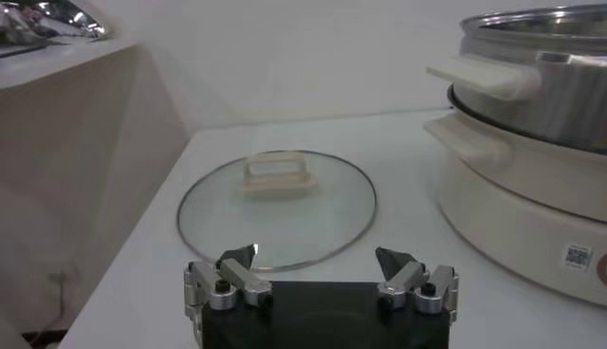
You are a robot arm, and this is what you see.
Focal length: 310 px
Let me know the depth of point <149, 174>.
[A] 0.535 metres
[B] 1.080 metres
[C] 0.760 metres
[C] 0.760 metres
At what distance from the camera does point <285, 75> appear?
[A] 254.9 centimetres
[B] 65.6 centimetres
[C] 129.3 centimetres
[B] 65.6 centimetres
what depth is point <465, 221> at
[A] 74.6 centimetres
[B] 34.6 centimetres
[B] 34.6 centimetres
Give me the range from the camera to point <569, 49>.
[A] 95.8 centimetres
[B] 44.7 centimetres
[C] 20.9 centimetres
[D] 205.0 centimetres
[C] 20.9 centimetres
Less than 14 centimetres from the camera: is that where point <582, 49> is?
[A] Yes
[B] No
[B] No
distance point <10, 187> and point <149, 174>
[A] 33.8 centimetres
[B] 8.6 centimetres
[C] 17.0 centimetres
[A] 33.8 centimetres
